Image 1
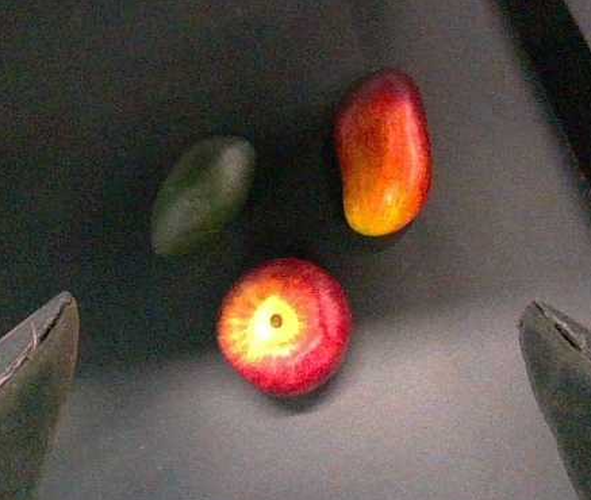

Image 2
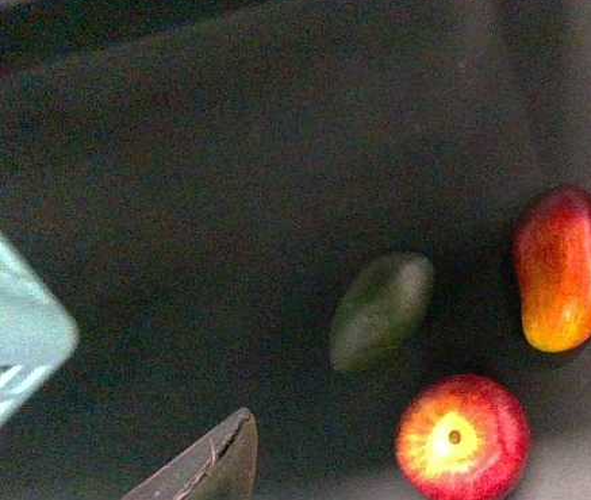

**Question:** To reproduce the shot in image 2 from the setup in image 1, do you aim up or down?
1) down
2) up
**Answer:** 2

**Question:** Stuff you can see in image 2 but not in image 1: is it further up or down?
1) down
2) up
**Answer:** 2

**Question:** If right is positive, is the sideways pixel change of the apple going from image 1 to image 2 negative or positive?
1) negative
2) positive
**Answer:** 2

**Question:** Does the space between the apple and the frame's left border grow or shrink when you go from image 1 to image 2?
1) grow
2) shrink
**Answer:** 1

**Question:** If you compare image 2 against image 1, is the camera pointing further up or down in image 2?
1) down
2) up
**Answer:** 2

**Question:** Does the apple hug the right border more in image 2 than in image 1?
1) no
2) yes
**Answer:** 2

